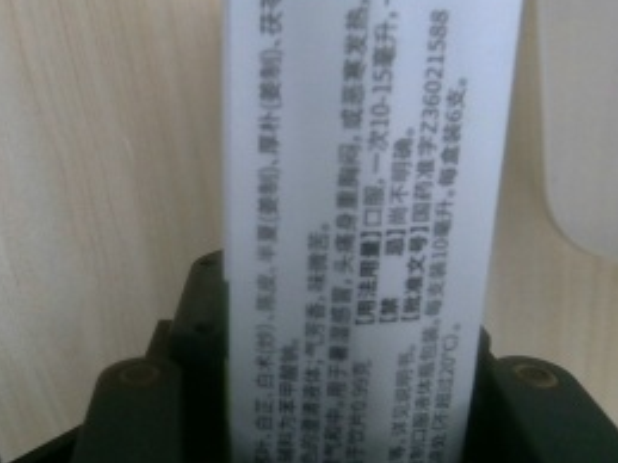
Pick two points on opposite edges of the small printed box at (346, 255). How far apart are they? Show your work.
Real span ≈ 3.1 cm
Opposite edges: (225, 255), (487, 255)
Span in pixels = 487 - 225 = 262 px
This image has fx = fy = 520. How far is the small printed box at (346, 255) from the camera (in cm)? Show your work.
Depth = focal length · real span / span in pixels = 520 · 3.1 / 262 = 6.2 cm
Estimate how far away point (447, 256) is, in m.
0.059
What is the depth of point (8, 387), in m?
0.174
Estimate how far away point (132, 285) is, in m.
0.166
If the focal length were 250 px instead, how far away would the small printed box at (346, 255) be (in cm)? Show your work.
Depth = focal length · real span / span in pixels = 250 · 3.1 / 262 = 3.0 cm
